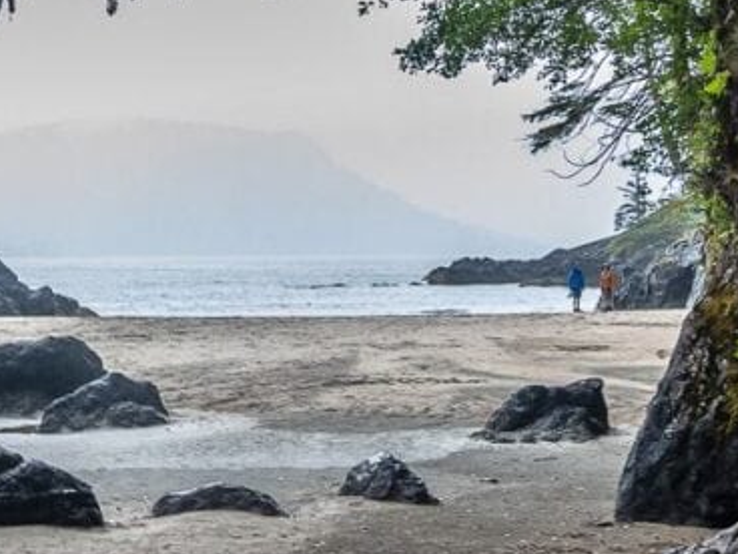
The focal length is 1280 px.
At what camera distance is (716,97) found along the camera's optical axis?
1117 cm

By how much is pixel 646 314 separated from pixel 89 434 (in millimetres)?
23104

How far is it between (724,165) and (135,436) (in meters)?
9.64

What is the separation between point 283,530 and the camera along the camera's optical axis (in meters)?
10.4

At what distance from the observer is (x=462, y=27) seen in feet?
59.0

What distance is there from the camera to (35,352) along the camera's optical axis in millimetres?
21778

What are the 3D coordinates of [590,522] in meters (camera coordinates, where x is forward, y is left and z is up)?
(10.87, -1.77, -2.00)

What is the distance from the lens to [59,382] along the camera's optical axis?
21579 mm

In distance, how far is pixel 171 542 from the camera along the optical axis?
9.75 metres

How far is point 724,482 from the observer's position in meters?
10.5

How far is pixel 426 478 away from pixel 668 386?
13.0ft

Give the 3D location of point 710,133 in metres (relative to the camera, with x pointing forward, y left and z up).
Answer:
(11.63, -2.92, 1.25)

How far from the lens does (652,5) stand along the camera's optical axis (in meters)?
15.3

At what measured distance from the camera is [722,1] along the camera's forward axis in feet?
34.9

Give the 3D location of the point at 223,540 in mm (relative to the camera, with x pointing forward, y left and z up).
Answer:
(9934, 1143, -2053)

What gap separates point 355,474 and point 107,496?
247cm
